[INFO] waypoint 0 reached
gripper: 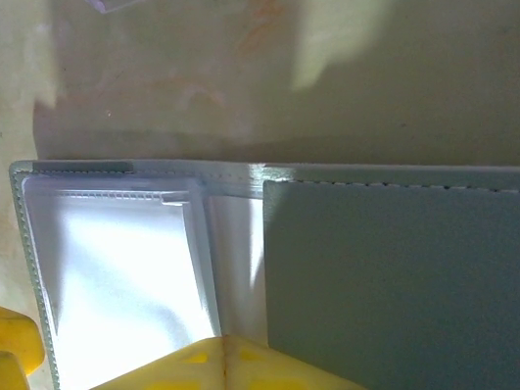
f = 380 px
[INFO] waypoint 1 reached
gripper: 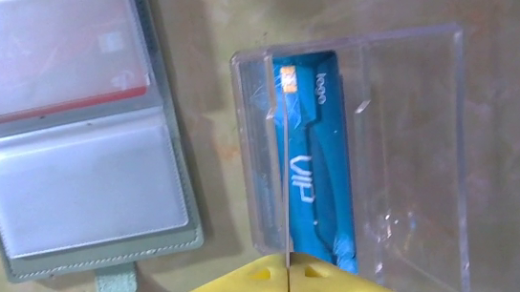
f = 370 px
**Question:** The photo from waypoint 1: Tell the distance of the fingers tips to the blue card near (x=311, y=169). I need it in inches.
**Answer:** 2.7 in.

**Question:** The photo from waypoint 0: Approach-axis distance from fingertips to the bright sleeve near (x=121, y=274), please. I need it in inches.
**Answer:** 0.7 in.

